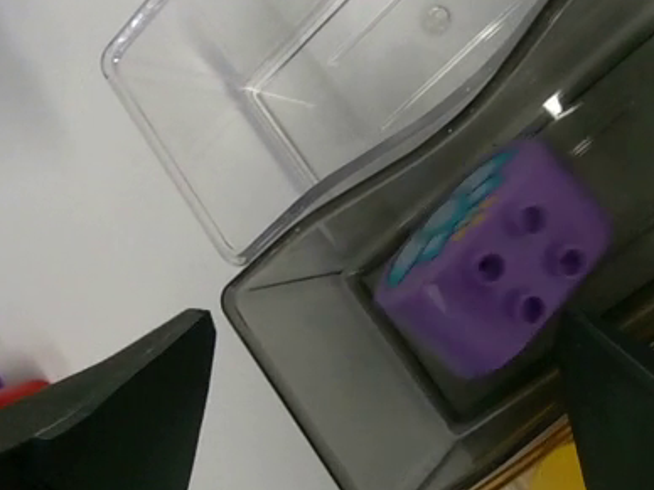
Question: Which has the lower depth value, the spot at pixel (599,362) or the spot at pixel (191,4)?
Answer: the spot at pixel (599,362)

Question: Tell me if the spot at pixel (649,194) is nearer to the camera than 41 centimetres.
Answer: yes

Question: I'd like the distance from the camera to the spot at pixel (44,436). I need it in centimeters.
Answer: 8.3 centimetres

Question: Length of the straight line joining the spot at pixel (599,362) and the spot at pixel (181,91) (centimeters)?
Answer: 20.8 centimetres

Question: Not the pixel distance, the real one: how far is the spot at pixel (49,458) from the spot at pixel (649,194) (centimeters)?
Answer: 17.4 centimetres

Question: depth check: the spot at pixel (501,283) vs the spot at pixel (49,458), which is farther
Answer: the spot at pixel (501,283)

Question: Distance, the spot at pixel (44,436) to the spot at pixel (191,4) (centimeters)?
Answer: 22.2 centimetres

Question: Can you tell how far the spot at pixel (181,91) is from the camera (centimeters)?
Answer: 27.4 centimetres

